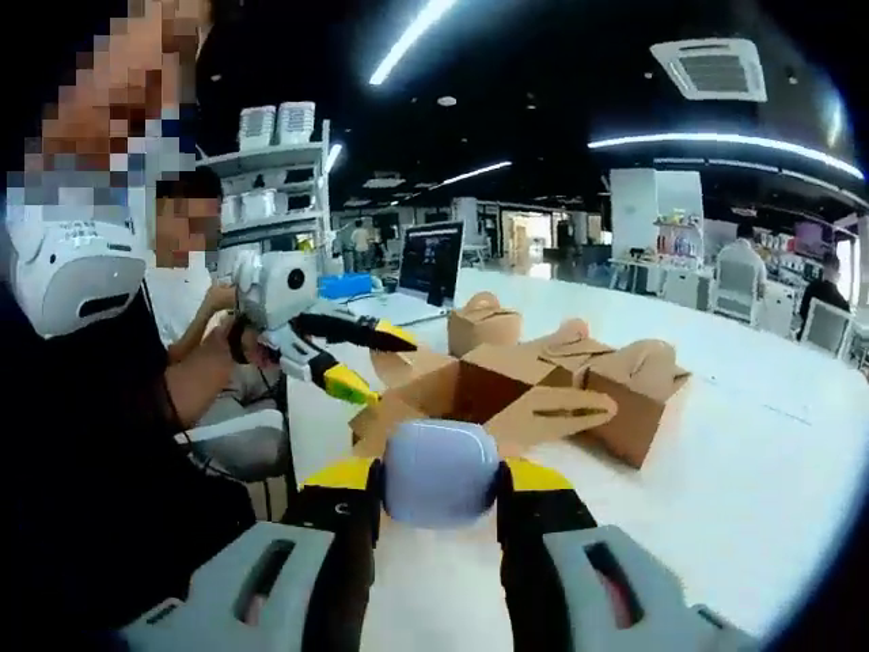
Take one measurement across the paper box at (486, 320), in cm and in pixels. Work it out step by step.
Actual size ≈ 12.5 cm
Opposite edges: (448, 329), (518, 313)
Size in pixels = √((518 − 448)² + (329 − 313)²) = 72 px
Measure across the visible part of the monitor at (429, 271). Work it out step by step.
Actual size ≈ 23.5 cm
Opposite edges: (426, 299), (435, 225)
Size in pixels = √((435 − 426)² + (299 − 225)²) = 75 px
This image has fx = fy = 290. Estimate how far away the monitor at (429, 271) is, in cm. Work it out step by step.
Depth = focal length × actual size / size in pixels = 290 × 23.5 / 75 = 90.9 cm
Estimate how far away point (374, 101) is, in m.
2.343
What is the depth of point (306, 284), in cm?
26.7
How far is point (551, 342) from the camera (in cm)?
32.4
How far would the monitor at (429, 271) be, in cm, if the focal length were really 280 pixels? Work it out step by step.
Depth = focal length × actual size / size in pixels = 280 × 23.5 / 75 = 87.7 cm
